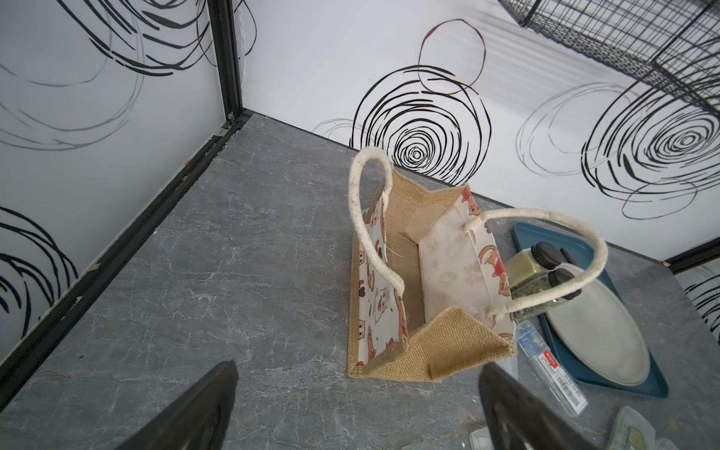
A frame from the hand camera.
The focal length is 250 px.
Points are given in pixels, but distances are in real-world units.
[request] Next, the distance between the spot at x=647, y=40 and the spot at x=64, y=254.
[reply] 0.846 meters
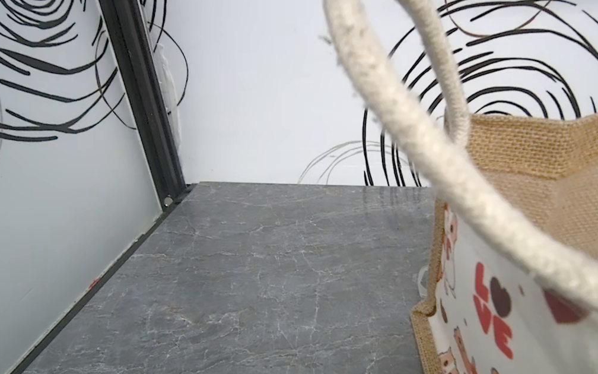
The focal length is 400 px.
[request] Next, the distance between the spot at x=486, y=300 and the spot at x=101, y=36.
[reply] 0.484 meters
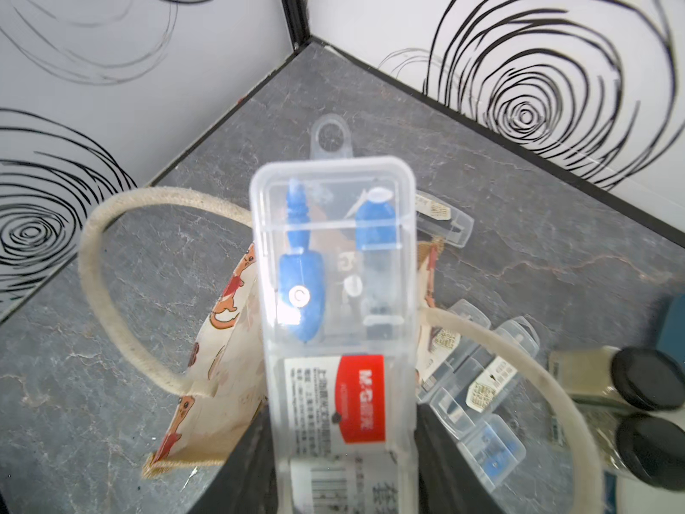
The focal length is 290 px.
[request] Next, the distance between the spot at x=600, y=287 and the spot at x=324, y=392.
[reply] 0.399 meters
